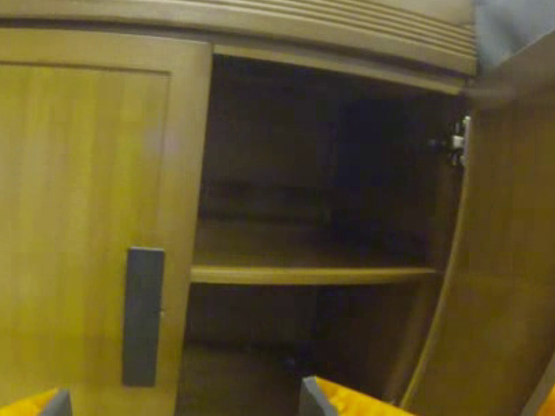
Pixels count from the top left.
Q1. How far apart are point (497, 157) and point (400, 19) in real space, point to point (mm)?
A1. 181 mm

Q2. how far is it point (132, 36) to point (33, 160)
Use mm.
A2. 146 mm

Q3. Which would the camera see as farther away: point (412, 119) or point (113, 14)?
A3. point (412, 119)

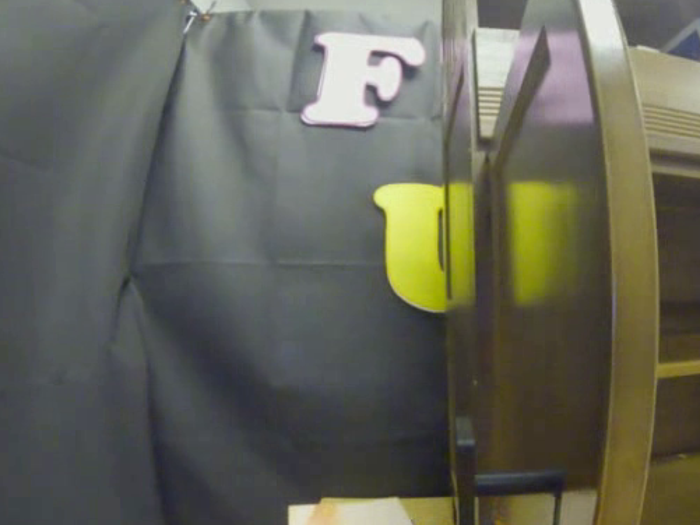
Q4. How far apart are point (236, 57) and point (239, 74) in real space, point to point (mm)?
A4. 61 mm

Q5. how far is it point (363, 46) to point (322, 259)
Use mm.
A5. 612 mm

Q6. Which would the camera see as farther away: point (422, 260) or point (650, 56)?
A6. point (422, 260)

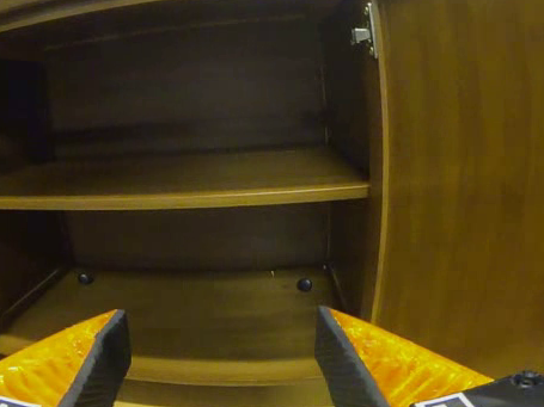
Q7. How far apart are point (221, 224) and point (145, 266) in real space, point to point (mm)?
A7. 196 mm

Q8. how far is it point (274, 72) to point (242, 139)
Use mm.
A8. 145 mm

